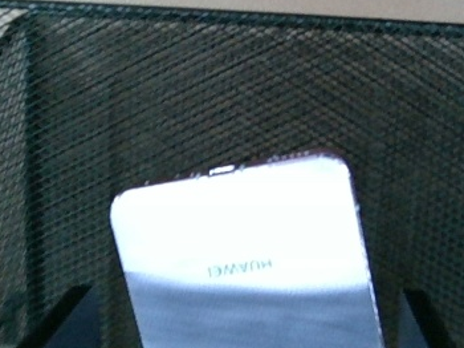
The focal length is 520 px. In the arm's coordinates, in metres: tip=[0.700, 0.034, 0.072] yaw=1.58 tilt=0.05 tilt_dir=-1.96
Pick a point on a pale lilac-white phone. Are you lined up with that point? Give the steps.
Pale lilac-white phone: pixel (236, 247)
Spot straight below the gripper: (253, 302)
Gap right in the picture ≈ -0.003 m
Gap up in the picture ≈ 0.021 m
Picture right, in the arm's axes = (cos(yaw), sin(yaw)) = (cos(1.58), sin(1.58)) = (-0.009, 1.000)
Picture up, in the arm's axes = (-sin(yaw), cos(yaw)) = (-1.000, -0.009)
Move = gap right × picture right + gap up × picture up = -0.003 × (-0.009, 1.000) + 0.021 × (-1.000, -0.009) = (-0.021, -0.003) m
Target = tip + move = (0.700, 0.034) + (-0.021, -0.003) = (0.679, 0.031) m
Length of the move = √((-0.021)² + (-0.003)²) = 0.021 m
Lined up (within 0.02 m)? 0.021 ≥ 0.02, so no
